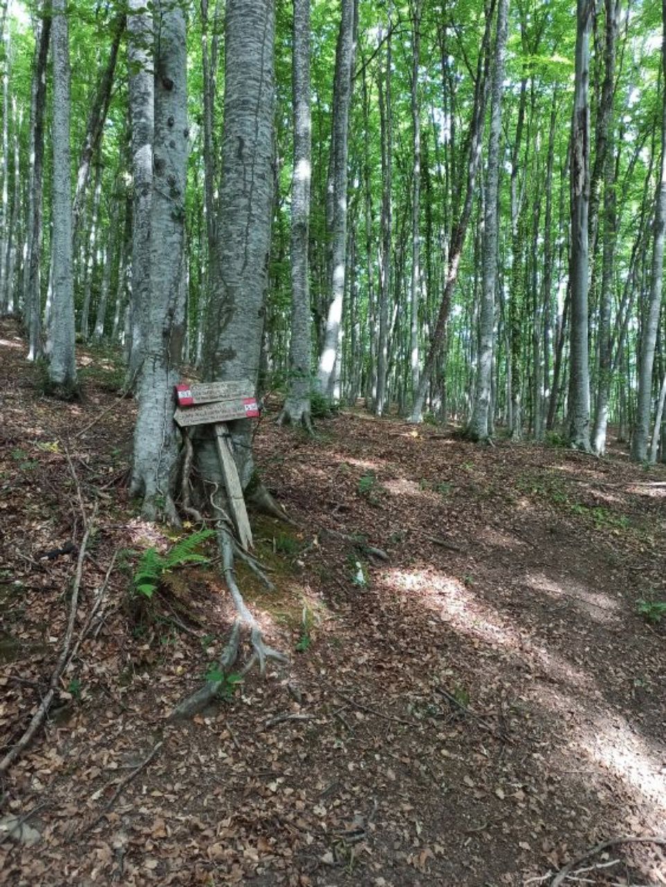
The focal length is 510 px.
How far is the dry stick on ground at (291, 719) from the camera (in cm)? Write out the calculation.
Endpoints: (263, 725), (313, 715)
Actual size ≈ 33.1 cm
Size in the image = √((313 − 263)² + (725 − 715)²) = 51 px
Distance from the camera = focal length × actual size / size in the image = 510 × 33.1 / 51 = 331.0 cm
